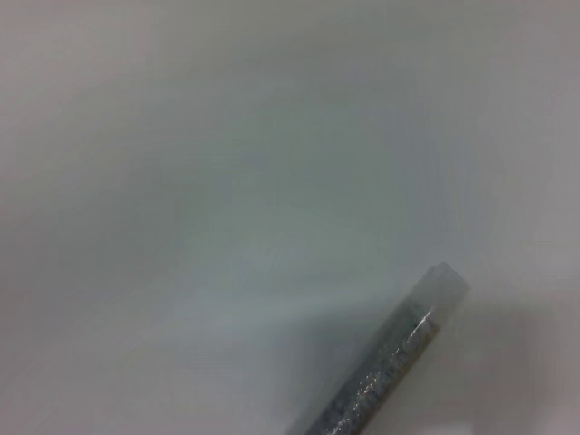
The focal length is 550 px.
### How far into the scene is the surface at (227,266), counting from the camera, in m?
Around 0.203 meters.

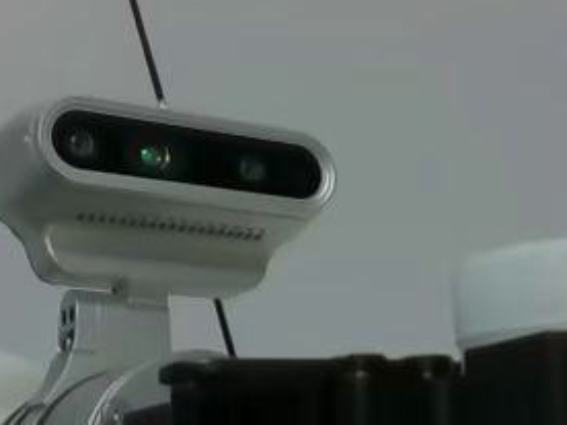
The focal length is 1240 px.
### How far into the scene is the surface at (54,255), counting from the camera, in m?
Around 0.324 meters.

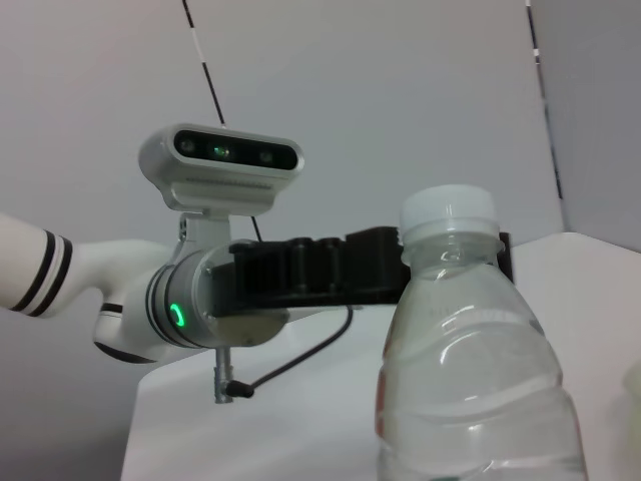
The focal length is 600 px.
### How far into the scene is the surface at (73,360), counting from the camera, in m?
Around 0.768 meters.

